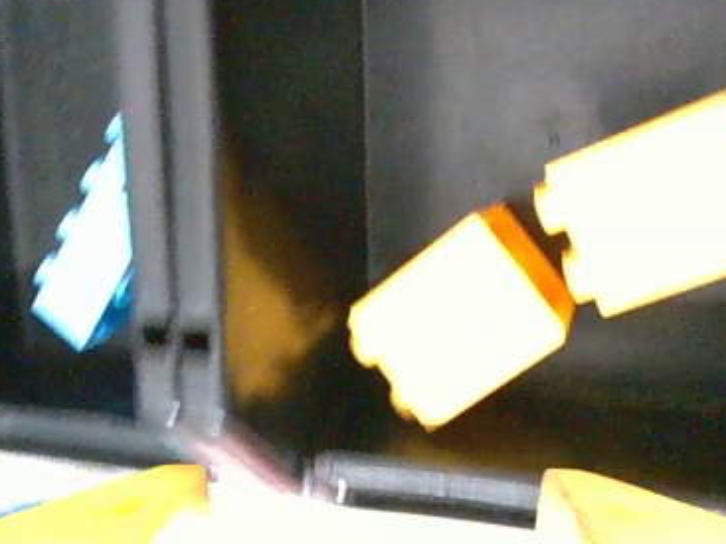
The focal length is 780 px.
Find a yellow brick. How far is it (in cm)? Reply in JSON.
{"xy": [477, 307], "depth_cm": 16.8}
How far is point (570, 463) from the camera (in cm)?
16.5
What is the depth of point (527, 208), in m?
0.19
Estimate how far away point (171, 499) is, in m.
0.08
